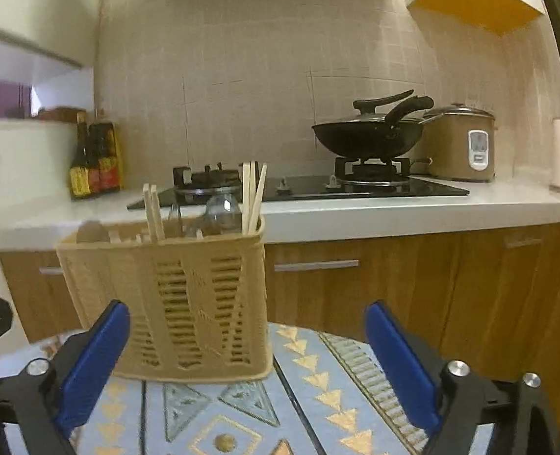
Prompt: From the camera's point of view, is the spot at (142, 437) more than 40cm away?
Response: Nope

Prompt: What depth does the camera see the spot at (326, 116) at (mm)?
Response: 1009mm

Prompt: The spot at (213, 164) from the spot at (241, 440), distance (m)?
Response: 0.942m

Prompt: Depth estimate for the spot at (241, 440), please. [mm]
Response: 192mm

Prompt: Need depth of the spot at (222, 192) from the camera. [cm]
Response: 68.3cm

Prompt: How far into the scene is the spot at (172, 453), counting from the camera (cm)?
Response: 17.3cm

